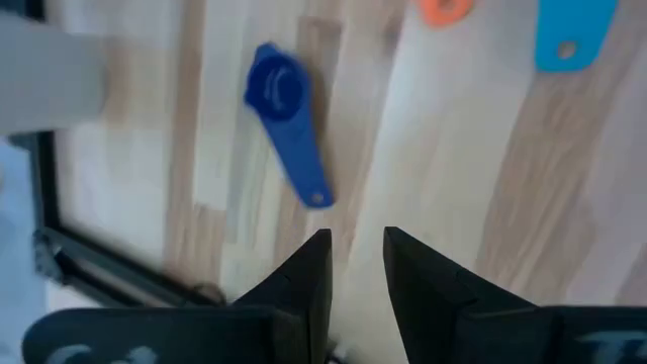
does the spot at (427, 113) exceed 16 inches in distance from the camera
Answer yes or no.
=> no
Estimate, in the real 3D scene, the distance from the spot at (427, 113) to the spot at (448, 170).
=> Around 1.7 inches.
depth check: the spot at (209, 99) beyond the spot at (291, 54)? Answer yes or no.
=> yes
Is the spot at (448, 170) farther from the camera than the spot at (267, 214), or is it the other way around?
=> The spot at (267, 214).
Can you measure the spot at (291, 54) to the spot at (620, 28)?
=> Estimated: 8.2 inches.
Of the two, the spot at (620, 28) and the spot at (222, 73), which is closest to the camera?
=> The spot at (620, 28) is nearer.
